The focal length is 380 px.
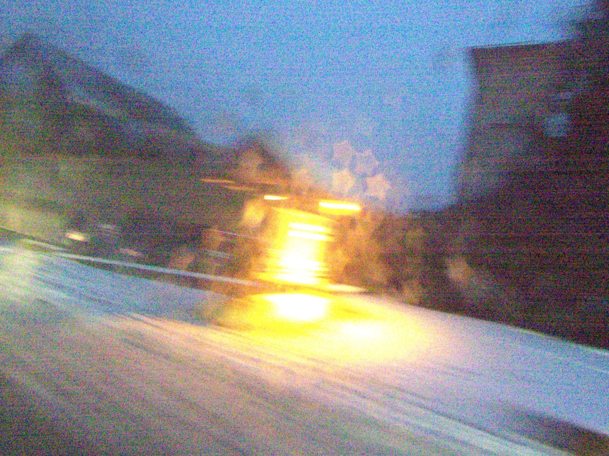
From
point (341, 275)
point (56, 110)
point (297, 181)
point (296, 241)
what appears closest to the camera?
point (297, 181)

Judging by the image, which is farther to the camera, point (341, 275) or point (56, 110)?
point (56, 110)

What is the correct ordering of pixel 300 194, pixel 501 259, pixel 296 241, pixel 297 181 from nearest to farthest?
pixel 297 181 → pixel 300 194 → pixel 296 241 → pixel 501 259

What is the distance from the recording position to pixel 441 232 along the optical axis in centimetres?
899

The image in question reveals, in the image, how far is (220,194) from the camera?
43.6 ft

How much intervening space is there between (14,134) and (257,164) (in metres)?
19.1

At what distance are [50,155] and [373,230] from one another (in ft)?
54.6

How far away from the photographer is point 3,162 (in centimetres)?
2009

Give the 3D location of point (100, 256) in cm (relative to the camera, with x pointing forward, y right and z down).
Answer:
(1183, -622, 84)

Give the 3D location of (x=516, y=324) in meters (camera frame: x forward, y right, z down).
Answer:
(7.76, 4.55, 2.00)

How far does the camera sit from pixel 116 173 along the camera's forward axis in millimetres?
15765

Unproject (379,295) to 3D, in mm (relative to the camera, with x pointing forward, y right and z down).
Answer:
(9891, 2007, 1747)

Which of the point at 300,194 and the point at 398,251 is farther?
the point at 398,251

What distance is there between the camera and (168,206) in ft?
47.0

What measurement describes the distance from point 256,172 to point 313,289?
2.50 metres

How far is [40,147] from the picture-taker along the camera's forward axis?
59.6 feet

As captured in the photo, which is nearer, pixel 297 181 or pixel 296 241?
pixel 297 181

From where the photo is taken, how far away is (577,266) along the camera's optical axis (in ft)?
21.6

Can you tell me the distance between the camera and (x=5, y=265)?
8.06m

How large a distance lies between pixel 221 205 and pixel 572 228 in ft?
33.4

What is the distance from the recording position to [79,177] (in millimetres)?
17726

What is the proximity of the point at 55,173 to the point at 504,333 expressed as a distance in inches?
776

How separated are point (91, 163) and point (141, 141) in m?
2.88
